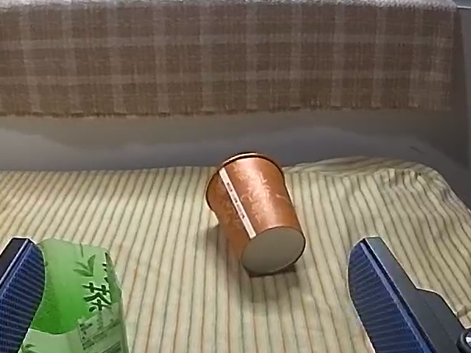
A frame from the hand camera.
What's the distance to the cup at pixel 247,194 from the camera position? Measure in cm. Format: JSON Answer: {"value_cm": 36.5}
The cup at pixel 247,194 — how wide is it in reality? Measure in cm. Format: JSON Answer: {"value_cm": 5.9}
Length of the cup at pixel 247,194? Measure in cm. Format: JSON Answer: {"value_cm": 10.0}
